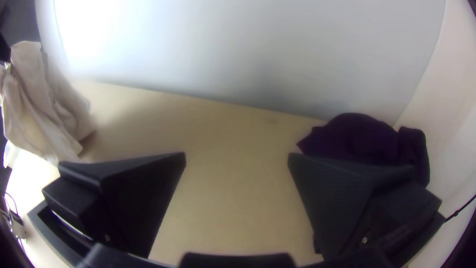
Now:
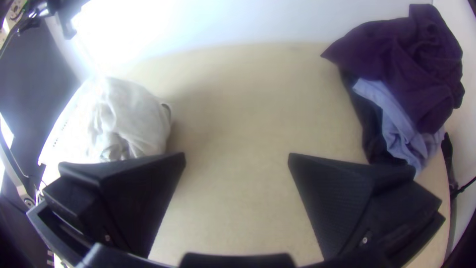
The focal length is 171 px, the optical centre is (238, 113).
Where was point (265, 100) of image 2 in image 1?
[234, 185]
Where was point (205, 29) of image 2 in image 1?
[184, 68]
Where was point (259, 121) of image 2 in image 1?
[228, 207]
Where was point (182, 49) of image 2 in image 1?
[156, 80]
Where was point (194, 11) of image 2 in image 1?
[177, 47]
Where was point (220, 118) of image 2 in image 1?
[192, 196]
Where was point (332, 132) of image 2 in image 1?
[290, 223]
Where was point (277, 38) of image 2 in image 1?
[255, 95]
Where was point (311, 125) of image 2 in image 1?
[273, 216]
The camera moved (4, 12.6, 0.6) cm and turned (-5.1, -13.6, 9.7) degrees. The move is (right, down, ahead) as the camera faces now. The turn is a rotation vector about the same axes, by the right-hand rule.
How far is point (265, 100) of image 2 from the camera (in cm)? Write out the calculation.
In image 1: (234, 185)
Lens distortion: too large to triangulate
Estimated depth ≈ 30.1 cm
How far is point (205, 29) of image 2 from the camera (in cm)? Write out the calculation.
In image 1: (184, 68)
Lens distortion: too large to triangulate
Estimated depth ≈ 55.6 cm
